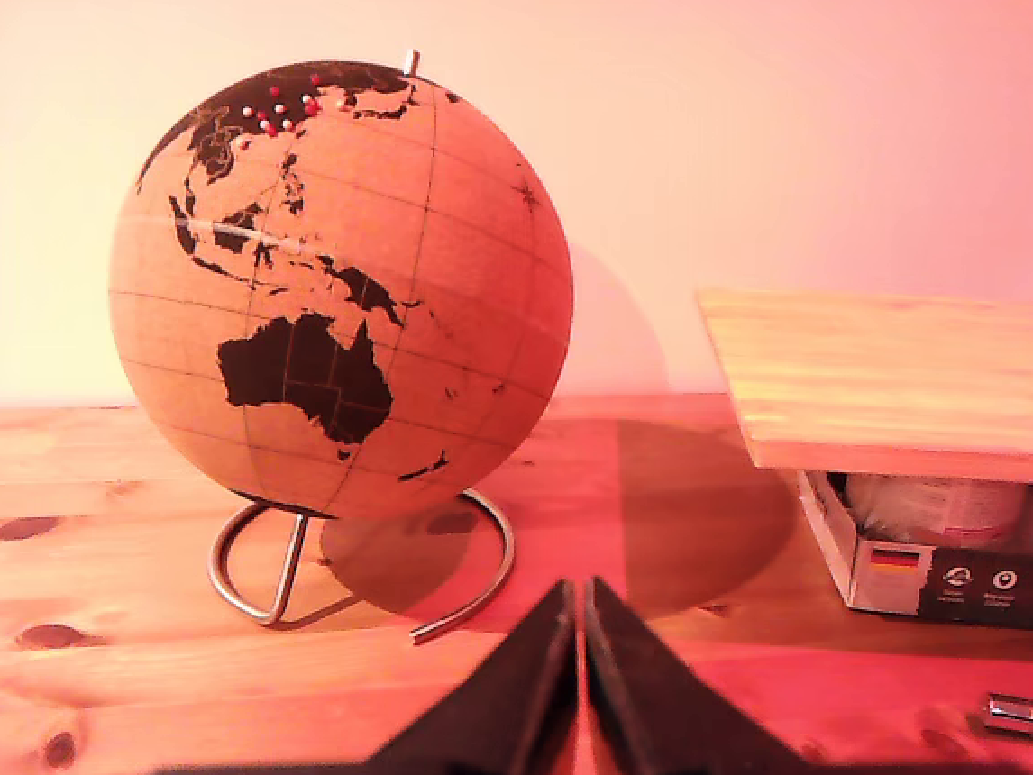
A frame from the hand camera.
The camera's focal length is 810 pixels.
From this view, does the globe appear wider than 12 centimeters?
Options: No | Yes
Yes

Camera directions only: what left/right, up/down and forward/back move takes the globe near (341, 291) to the board near (907, 379)?
Options: left by 29.9 centimeters; up by 2.9 centimeters; forward by 13.8 centimeters | right by 29.9 centimeters; down by 2.9 centimeters; forward by 13.8 centimeters | right by 29.9 centimeters; up by 2.9 centimeters; forward by 13.8 centimeters | left by 29.9 centimeters; down by 2.9 centimeters; forward by 13.8 centimeters
right by 29.9 centimeters; down by 2.9 centimeters; forward by 13.8 centimeters

